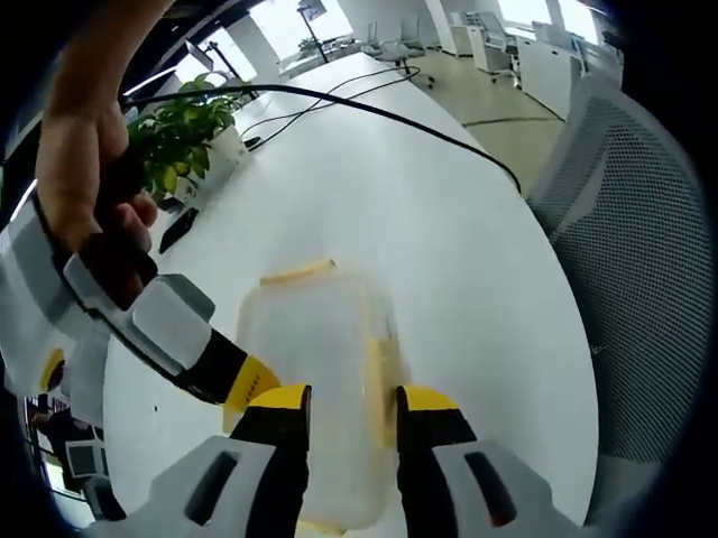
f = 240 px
In the actual world, the spot at [233, 306] is how far from the spot at [212, 291]? Roughly is fine. Reply in plain English.
Roughly 7 cm in a straight line.
Compute the norm of the vector from the spot at [202, 277] to the spot at [195, 415]. Roughly is fine. Reply in plain English.
Around 22 cm, point to point.
Now determine: the spot at [195, 415] or the spot at [244, 182], which is farther from the camera? Reply in plain English.
I'd go with the spot at [244, 182].
What depth would a depth sensor at the camera report for the spot at [233, 306]? Roughly is fine. Reply in plain English.
Around 28 cm.
Taking the spot at [186, 348] as the reference, how far behind it is the spot at [202, 277] in depth? Roughly is fine. Reply in plain English.
Estimated 28 cm.
